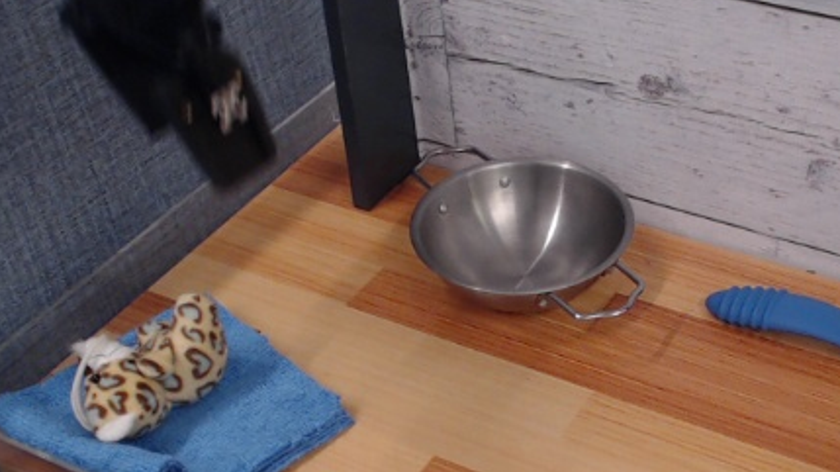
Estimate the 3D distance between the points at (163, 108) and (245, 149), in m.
0.037
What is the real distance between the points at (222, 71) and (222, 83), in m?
0.005
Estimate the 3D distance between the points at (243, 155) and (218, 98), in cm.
4.0
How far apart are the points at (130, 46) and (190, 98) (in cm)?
4.8
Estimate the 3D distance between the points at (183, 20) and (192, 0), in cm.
1.0
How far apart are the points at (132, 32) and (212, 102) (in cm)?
3.3
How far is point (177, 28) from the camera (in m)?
0.374
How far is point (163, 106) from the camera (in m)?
0.384
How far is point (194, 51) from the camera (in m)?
0.365
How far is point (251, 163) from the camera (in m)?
0.423
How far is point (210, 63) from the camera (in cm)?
38.2
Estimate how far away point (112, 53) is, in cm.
43.0
